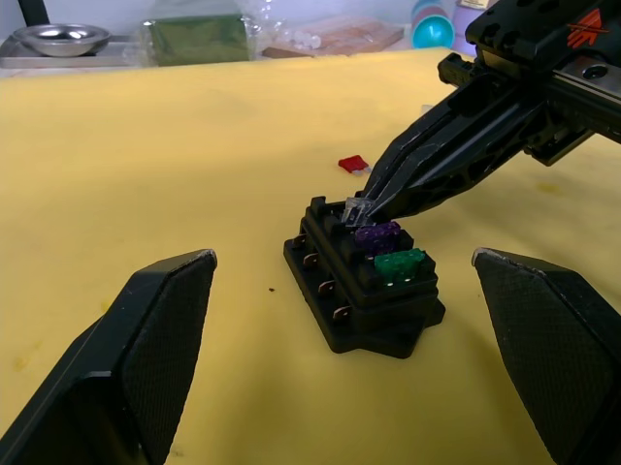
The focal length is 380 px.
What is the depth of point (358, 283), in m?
0.146
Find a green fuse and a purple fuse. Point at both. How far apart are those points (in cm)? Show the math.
Green fuse: at (398, 266), depth ≈ 14.3 cm
Purple fuse: at (378, 239), depth ≈ 15.2 cm
Offset in the image plane ≈ 1.1 cm
Depth offset = 15.2 - 14.3 = 0.9 cm
Distance = √(offset in the image plane² + depth offset²) = √(1.1² + 0.9²) = 1.4 cm
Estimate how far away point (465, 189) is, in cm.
15.5
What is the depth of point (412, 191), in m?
0.153
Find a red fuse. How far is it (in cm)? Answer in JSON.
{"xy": [354, 165], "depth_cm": 26.7}
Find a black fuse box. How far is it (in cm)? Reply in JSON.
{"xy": [361, 312], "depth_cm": 14.3}
